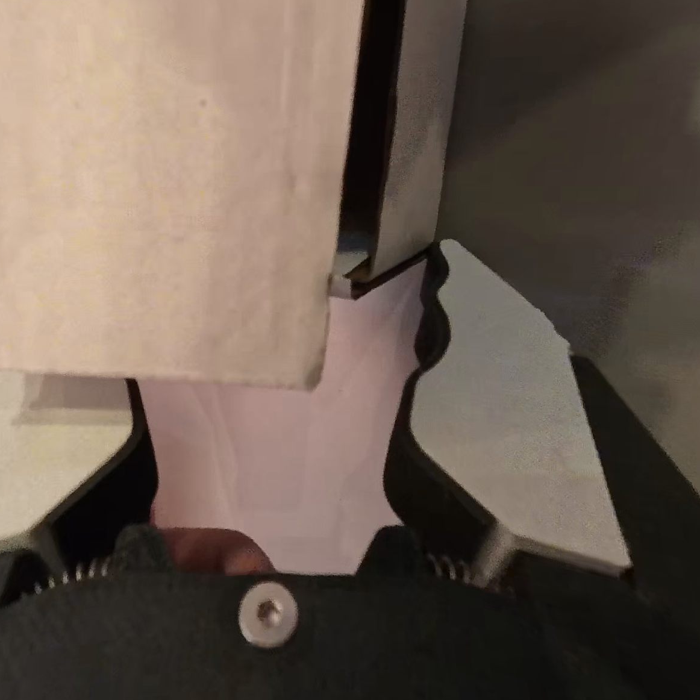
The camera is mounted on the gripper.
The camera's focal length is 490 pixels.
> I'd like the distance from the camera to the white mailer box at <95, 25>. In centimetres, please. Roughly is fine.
4 centimetres
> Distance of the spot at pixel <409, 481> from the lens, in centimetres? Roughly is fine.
8 centimetres
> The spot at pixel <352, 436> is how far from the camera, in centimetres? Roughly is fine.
18 centimetres
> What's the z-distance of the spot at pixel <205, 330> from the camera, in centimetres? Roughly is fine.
6 centimetres
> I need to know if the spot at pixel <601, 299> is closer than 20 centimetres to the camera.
yes
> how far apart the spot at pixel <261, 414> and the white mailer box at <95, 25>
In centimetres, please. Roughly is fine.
16 centimetres
